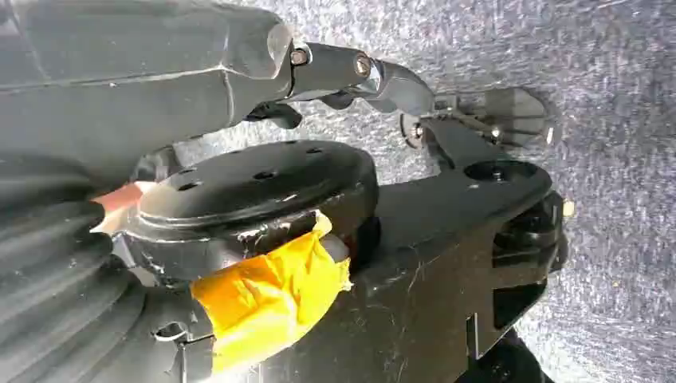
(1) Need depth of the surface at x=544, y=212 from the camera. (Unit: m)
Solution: 0.19 m
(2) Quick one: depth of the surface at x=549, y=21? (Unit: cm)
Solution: 44 cm
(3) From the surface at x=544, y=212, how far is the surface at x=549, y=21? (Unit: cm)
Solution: 38 cm
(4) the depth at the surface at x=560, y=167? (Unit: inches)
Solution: 20 in
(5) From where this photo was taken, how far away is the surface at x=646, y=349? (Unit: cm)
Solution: 53 cm
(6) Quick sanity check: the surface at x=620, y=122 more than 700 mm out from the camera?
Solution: No
